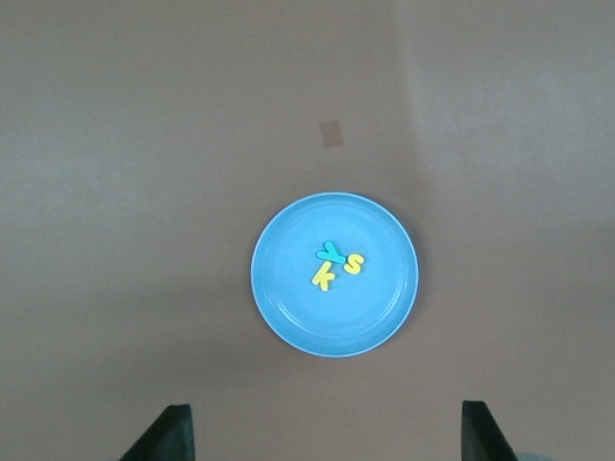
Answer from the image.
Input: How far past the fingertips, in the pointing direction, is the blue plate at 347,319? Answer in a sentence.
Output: Measured along the approach axis, the fingertips are short of the blue plate at 347,319 by 39.1 centimetres.
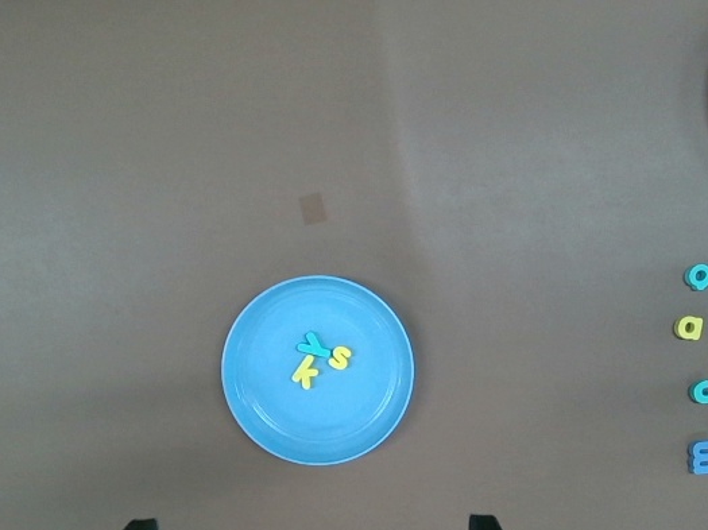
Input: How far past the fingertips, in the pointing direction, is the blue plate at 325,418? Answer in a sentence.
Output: Measured along the approach axis, the fingertips are short of the blue plate at 325,418 by 39.1 centimetres.
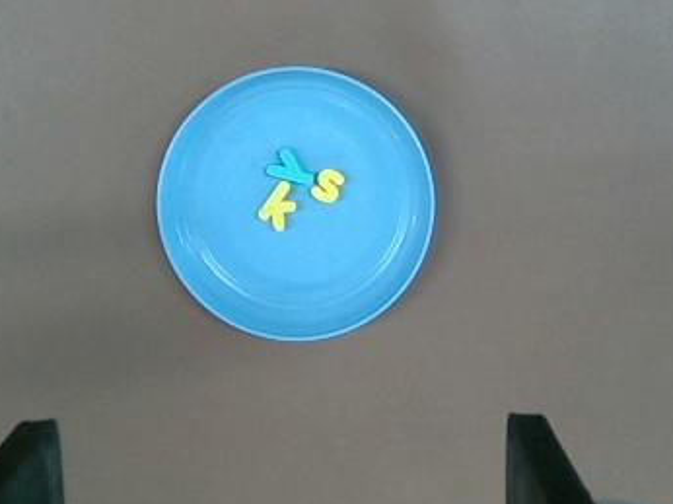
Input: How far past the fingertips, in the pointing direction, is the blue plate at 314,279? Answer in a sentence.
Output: Measured along the approach axis, the fingertips are short of the blue plate at 314,279 by 39.0 centimetres.
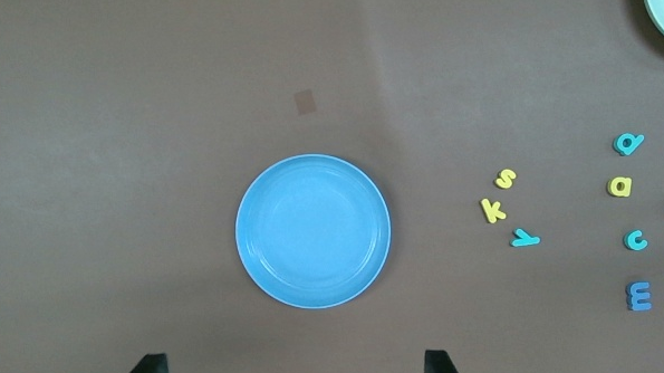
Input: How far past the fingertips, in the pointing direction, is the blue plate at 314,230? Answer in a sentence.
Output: Measured along the approach axis, the fingertips are short of the blue plate at 314,230 by 40.3 centimetres.
